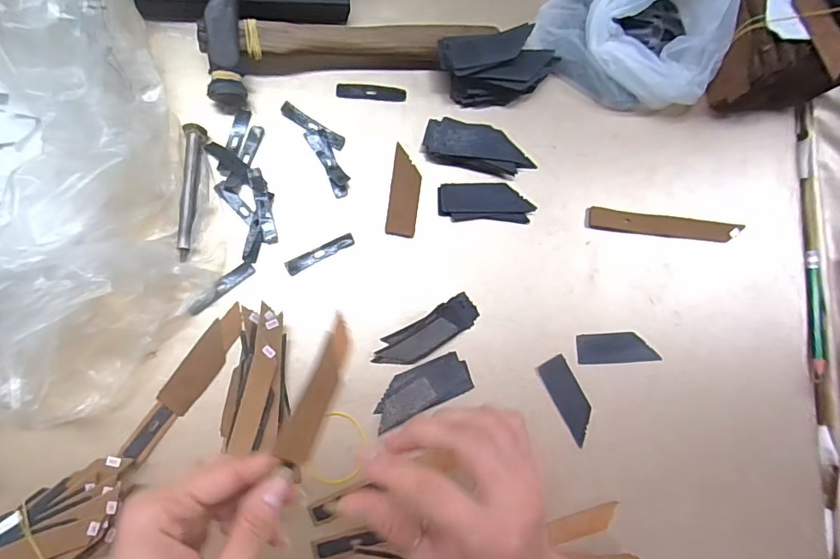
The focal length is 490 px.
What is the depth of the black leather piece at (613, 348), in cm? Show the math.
Edge pixels: (577, 360), (660, 354)
Real size ≈ 6.4 cm
Size in pixels = √((660 - 577)² + (360 - 354)²) = 83 px
Distance from the camera = focal length · real size / size in pixels = 490 · 6.4 / 83 = 37.8 cm
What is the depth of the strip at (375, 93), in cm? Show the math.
Edge pixels: (336, 89), (406, 95)
Real size ≈ 5.4 cm
Size in pixels = √((406 - 336)² + (95 - 89)²) = 70 px
Distance from the camera = focal length · real size / size in pixels = 490 · 5.4 / 70 = 37.8 cm
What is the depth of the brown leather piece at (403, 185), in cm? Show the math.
Edge pixels: (401, 145), (390, 235)
Real size ≈ 6.8 cm
Size in pixels = √((401 - 390)² + (235 - 145)²) = 91 px
Distance from the camera = focal length · real size / size in pixels = 490 · 6.8 / 91 = 36.6 cm
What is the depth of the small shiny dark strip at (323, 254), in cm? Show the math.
Edge pixels: (286, 270), (352, 236)
Real size ≈ 5.4 cm
Size in pixels = √((352 - 286)² + (270 - 236)²) = 74 px
Distance from the camera = focal length · real size / size in pixels = 490 · 5.4 / 74 = 35.8 cm
